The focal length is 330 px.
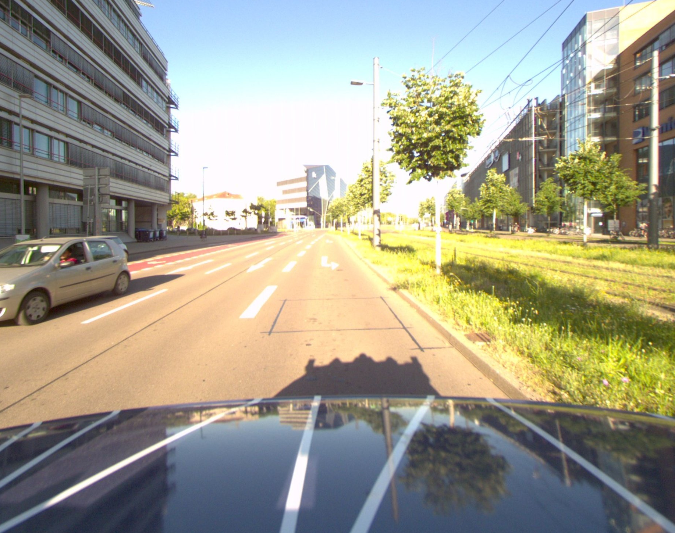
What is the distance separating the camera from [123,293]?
8106 mm

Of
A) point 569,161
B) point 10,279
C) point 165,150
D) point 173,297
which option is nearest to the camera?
point 10,279

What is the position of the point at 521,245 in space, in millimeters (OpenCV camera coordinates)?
(12320, -1525, 23478)

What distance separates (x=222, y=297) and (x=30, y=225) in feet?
64.2

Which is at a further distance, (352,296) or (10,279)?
(352,296)

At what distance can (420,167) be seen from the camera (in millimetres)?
8536

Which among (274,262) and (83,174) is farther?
(83,174)

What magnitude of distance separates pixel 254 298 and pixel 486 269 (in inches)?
286

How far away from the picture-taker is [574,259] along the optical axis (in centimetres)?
1712

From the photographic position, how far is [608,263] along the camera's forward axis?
1518 cm

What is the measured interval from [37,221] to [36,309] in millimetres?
19194

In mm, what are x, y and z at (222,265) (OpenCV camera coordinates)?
(-5205, -63, 14763)

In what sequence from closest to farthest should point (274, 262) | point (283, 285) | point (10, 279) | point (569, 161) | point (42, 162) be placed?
point (10, 279), point (283, 285), point (274, 262), point (42, 162), point (569, 161)

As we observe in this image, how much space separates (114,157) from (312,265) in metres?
23.4

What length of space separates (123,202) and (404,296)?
32830 mm

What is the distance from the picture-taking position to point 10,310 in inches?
202

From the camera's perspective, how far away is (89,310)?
706 cm

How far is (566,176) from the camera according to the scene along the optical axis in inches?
802

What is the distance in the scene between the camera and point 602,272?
12525 mm

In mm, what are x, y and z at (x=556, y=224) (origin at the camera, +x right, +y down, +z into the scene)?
(37678, -7571, 60030)

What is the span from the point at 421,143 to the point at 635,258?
12.3 meters

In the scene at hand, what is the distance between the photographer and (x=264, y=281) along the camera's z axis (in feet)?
33.6

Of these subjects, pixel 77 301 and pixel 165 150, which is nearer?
pixel 77 301
